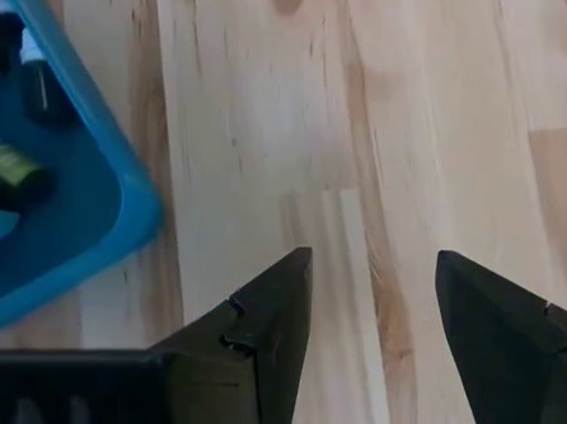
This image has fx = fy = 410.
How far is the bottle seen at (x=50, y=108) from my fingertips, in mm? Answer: about 171 mm
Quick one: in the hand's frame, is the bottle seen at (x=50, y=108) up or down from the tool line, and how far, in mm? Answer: up: 31 mm
